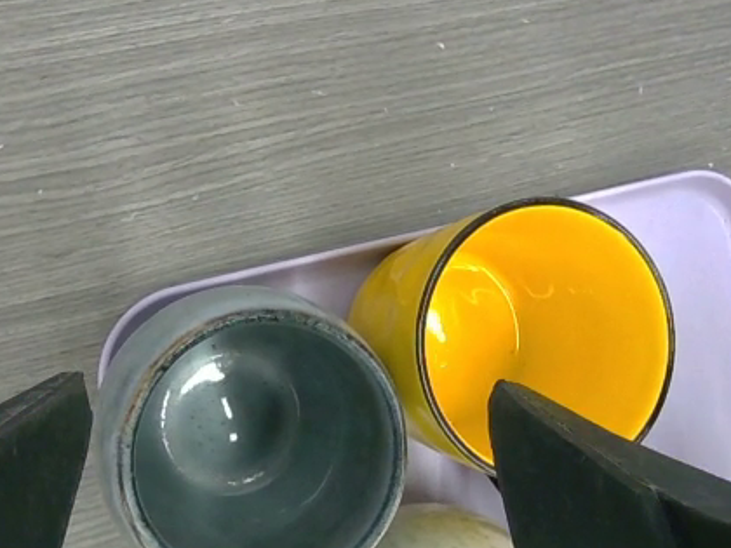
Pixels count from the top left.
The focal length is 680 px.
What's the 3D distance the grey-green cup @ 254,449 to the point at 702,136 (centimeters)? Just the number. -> 26.2
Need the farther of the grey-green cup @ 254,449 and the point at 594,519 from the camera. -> grey-green cup @ 254,449
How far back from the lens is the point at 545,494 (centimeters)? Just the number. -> 11.7
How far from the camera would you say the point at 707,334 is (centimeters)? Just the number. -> 33.7
